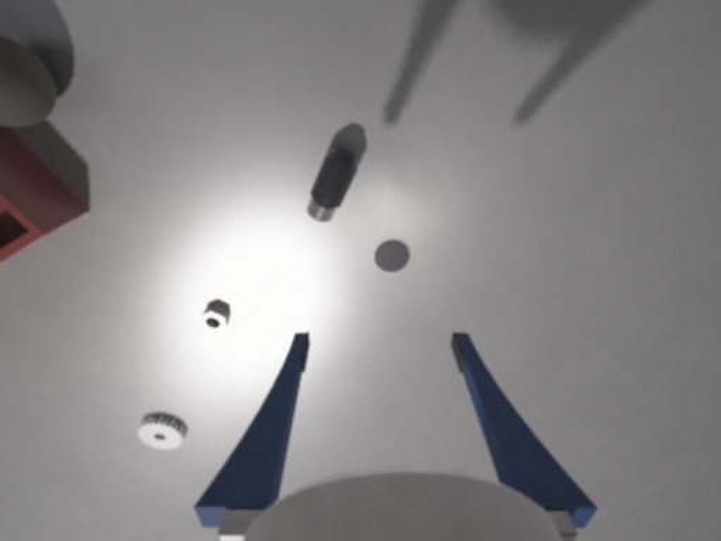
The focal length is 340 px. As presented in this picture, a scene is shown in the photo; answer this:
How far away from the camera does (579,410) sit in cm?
34.1

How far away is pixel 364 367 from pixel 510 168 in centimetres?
20.2

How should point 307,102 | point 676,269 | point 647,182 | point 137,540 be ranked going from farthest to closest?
point 137,540, point 676,269, point 647,182, point 307,102

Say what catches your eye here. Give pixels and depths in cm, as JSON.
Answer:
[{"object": "nut", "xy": [211, 321], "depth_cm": 27.5}, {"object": "plug", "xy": [331, 183], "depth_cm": 19.8}, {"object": "gear", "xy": [161, 431], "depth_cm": 34.1}, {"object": "coin", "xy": [392, 255], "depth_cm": 24.5}]

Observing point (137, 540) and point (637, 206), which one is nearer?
point (637, 206)

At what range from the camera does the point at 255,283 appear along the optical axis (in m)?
0.26

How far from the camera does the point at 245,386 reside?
1.052ft

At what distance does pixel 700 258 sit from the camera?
250 millimetres

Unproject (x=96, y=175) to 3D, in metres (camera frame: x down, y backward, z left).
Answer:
(-0.061, -0.217, 0.171)

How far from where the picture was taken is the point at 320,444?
0.37 m

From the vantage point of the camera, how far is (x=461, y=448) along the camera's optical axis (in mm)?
374

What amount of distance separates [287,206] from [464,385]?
0.763ft

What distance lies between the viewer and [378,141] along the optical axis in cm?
20.6

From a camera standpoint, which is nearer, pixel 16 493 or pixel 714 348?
pixel 714 348

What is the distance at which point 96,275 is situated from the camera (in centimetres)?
25.6

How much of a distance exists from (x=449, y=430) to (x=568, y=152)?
28.7 cm

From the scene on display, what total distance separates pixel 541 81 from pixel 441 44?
0.06 m

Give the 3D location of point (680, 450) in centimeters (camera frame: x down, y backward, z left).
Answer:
(20.2, -37.7, -36.0)
